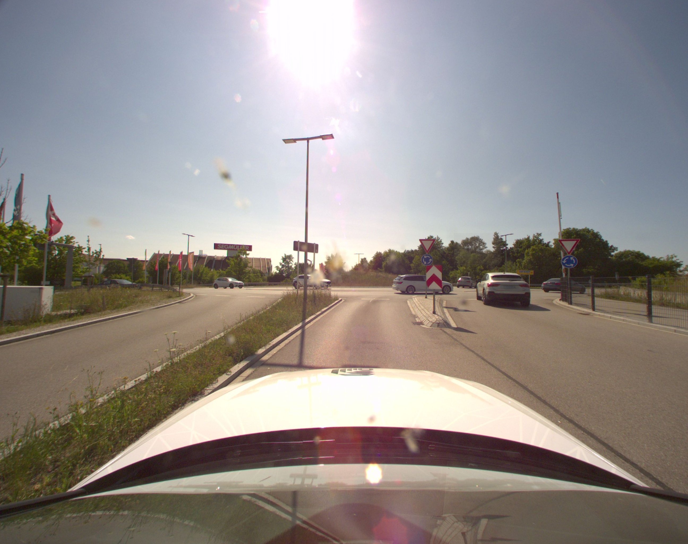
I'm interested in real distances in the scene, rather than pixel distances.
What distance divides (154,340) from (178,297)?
12441 mm

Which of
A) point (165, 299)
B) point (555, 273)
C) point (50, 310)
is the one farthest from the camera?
point (555, 273)

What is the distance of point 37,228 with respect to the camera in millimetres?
9060

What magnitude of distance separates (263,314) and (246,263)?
55.9 metres

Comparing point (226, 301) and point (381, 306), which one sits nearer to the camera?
point (381, 306)

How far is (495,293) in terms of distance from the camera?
36.9 ft

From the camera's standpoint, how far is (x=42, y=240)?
8.88 metres

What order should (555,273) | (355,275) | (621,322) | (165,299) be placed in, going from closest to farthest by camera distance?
(621,322), (165,299), (355,275), (555,273)

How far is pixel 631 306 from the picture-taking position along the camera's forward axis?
11.9m

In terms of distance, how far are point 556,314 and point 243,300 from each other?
14.3 m

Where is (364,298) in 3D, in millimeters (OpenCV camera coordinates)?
(884, 1614, 14735)

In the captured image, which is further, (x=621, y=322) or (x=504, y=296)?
(x=504, y=296)

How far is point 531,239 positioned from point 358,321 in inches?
2706

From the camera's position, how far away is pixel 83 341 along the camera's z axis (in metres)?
5.82

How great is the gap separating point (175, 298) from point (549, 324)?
1838 centimetres

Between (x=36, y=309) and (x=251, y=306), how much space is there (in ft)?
25.8

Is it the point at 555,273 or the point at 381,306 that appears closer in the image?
the point at 381,306

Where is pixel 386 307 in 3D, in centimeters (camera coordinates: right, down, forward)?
(163, 159, 1101)

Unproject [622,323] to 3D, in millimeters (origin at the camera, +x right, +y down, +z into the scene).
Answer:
(7740, 1479, 7284)

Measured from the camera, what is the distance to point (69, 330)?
23.2ft

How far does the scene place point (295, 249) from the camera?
1338cm

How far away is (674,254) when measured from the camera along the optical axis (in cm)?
5012

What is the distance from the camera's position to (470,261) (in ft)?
176
